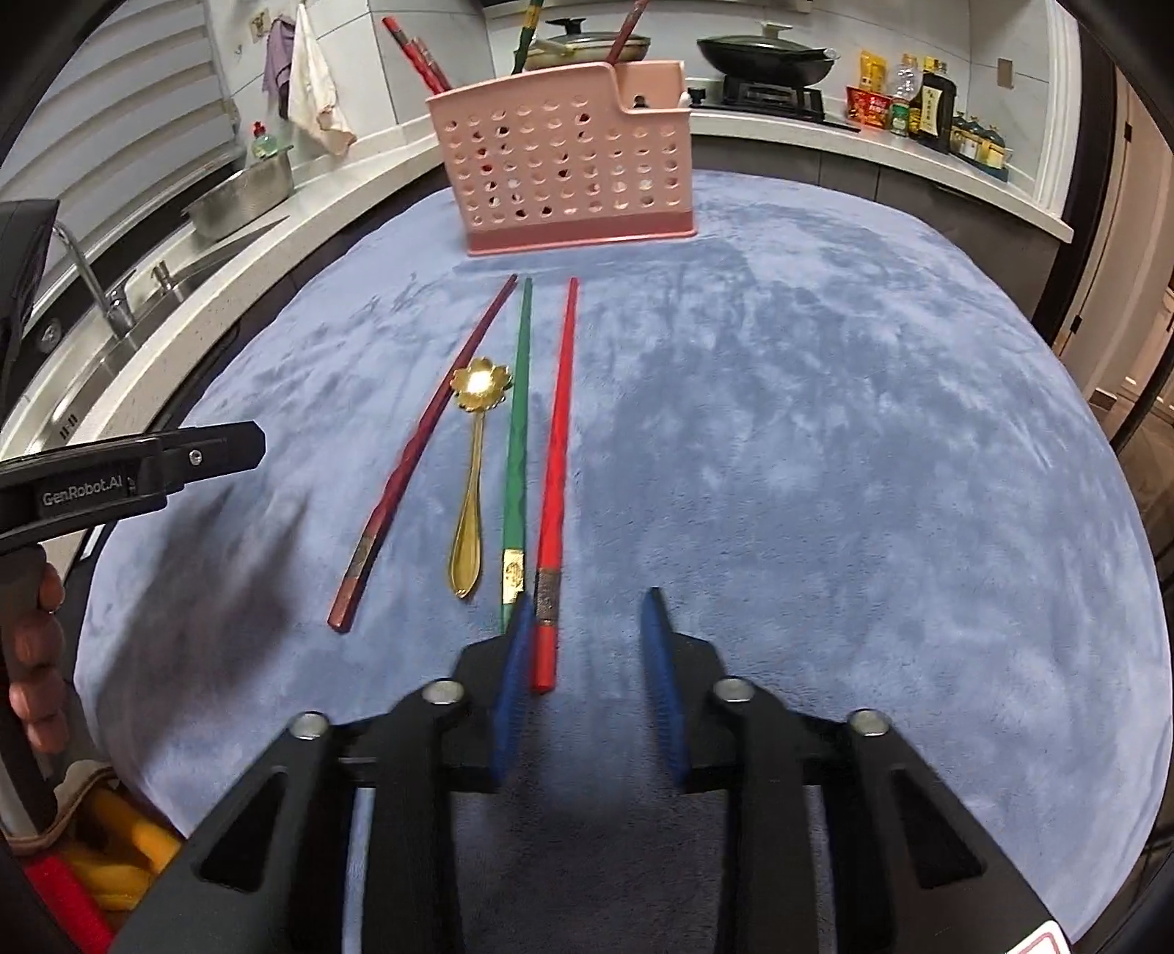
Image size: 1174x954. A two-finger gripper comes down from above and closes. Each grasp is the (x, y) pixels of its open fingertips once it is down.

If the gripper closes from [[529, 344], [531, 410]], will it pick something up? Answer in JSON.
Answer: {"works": false, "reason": "misses"}

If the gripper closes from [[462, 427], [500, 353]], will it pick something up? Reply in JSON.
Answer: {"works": true}

